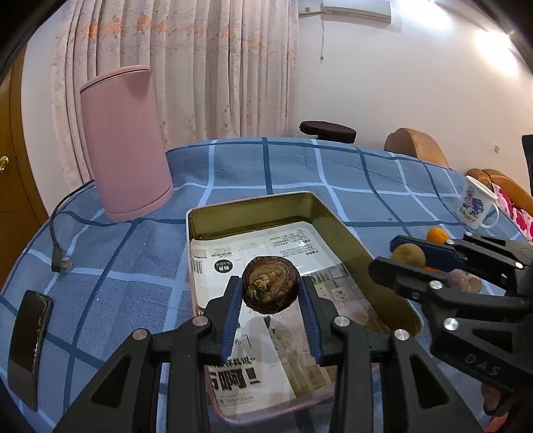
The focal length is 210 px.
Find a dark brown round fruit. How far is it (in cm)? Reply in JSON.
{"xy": [270, 285], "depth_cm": 11.6}
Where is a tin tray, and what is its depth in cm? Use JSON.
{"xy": [336, 220], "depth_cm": 20.7}
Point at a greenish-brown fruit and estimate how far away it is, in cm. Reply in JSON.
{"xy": [408, 255], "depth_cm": 10.6}
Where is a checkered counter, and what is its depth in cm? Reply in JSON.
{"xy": [133, 253], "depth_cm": 21.1}
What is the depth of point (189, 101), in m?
0.948
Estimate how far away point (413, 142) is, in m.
1.081
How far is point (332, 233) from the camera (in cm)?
21.9
